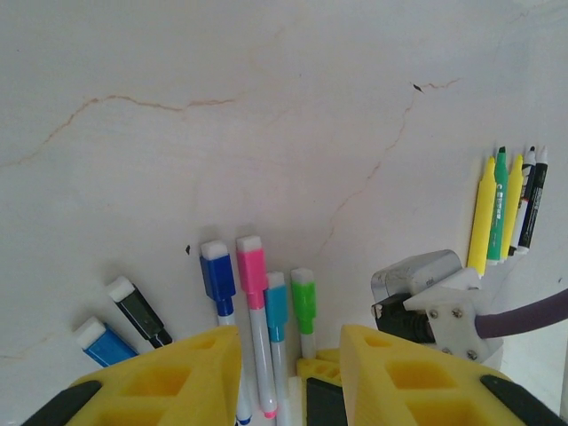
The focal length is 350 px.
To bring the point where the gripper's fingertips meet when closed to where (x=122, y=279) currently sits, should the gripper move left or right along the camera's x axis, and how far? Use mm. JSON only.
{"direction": "left", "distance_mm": 75}

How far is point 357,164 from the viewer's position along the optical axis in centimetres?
24.7

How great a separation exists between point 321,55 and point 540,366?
561mm

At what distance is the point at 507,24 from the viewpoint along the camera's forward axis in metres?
0.358

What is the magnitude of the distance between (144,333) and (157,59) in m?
0.128

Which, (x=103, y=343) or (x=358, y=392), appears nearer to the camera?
(x=358, y=392)

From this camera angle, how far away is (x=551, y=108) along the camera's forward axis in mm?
445

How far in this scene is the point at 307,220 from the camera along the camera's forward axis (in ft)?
0.739

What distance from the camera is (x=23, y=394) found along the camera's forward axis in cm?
14.4

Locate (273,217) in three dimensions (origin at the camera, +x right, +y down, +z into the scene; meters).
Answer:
(-0.006, 0.003, 0.210)

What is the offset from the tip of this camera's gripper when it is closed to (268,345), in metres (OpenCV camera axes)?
(-0.011, 0.044, 0.114)

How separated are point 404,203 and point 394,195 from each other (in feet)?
0.047

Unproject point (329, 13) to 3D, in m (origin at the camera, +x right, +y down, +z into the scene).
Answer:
(0.029, -0.127, 0.222)

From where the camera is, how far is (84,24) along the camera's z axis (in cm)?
14.6

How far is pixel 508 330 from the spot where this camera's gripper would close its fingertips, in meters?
0.099

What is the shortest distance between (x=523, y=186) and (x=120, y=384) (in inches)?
17.59

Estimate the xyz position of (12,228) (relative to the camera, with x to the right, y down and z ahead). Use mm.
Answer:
(-108, 6, 137)

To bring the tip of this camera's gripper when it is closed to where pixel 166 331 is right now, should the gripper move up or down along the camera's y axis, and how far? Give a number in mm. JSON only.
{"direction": "down", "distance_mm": 26}

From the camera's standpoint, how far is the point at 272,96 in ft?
0.662

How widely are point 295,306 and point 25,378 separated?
138mm

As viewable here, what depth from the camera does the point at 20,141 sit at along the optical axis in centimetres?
13.7

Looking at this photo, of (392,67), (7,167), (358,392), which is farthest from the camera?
(392,67)

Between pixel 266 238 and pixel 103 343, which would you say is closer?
pixel 103 343

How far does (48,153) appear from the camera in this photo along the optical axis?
0.142 meters

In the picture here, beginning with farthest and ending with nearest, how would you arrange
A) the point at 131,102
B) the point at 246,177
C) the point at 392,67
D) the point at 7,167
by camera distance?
the point at 392,67 → the point at 246,177 → the point at 131,102 → the point at 7,167

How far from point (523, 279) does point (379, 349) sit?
0.467 meters

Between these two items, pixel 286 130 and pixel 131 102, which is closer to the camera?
pixel 131 102
